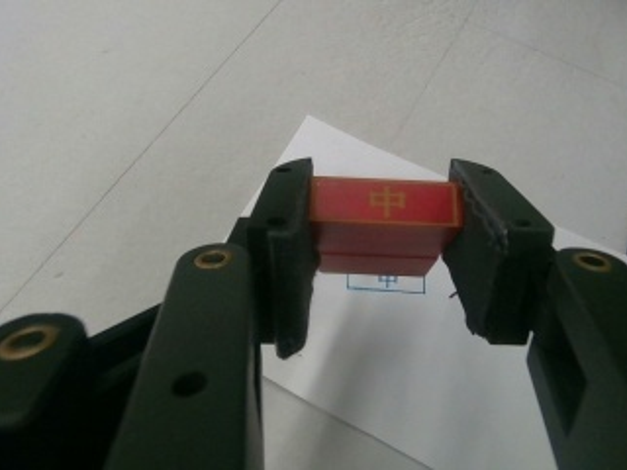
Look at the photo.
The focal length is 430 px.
Estimate depth: the red block at (x=383, y=220). Use cm. 9.9
From the camera's point of view, is point (x=353, y=406) more than 20cm away? no
Estimate the distance between the camera and the white paper sheet at (x=406, y=361). Use cm. 14.9
Depth estimate for point (x=271, y=351), please. Use cm. 15.2
Let me know the depth of point (x=626, y=87). Use cm. 20.0
